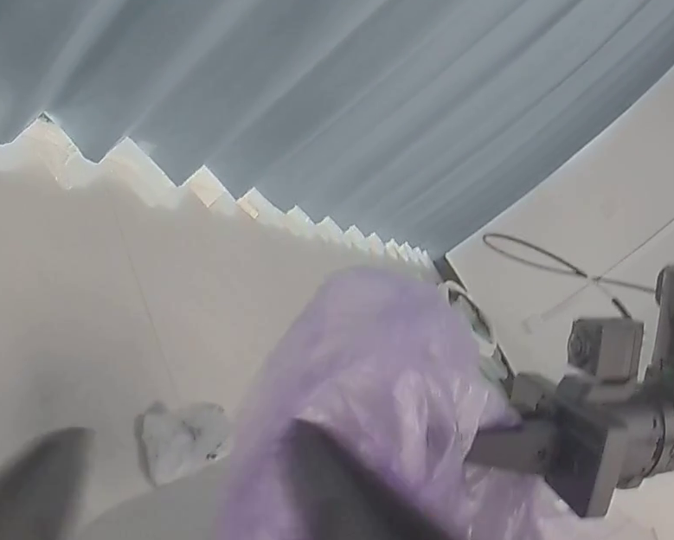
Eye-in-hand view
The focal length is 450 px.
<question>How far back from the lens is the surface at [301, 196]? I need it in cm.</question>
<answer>124.6 cm</answer>
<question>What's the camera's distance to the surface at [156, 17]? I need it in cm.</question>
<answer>54.0 cm</answer>
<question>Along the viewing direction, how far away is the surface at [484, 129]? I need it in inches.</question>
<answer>58.1 in</answer>
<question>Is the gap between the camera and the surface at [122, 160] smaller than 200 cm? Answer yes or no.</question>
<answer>Yes</answer>
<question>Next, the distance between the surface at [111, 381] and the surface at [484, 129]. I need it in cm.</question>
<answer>136.4 cm</answer>
